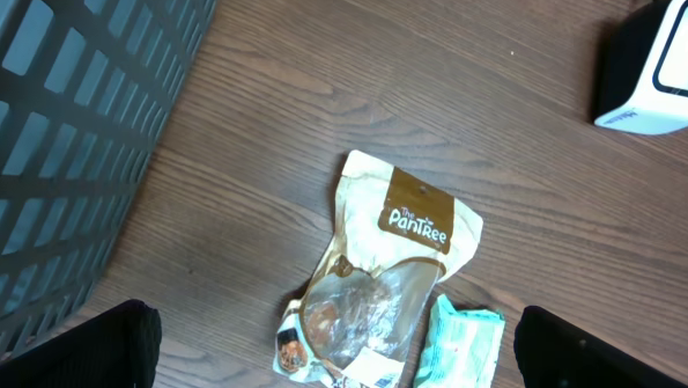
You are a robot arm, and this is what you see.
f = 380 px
### Tell me whether the teal packet or the PaniTree treat pouch @ 406,236 is closer to the end effector's fingertips. Format: JSON
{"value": "PaniTree treat pouch"}

### From where the fingers are now, what move reaches the dark grey slatted basket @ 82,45? Give all three directions. Answer in m. Format: JSON Use signs: + is right and down and forward.
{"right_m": -0.112, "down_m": -0.057, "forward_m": 0.106}

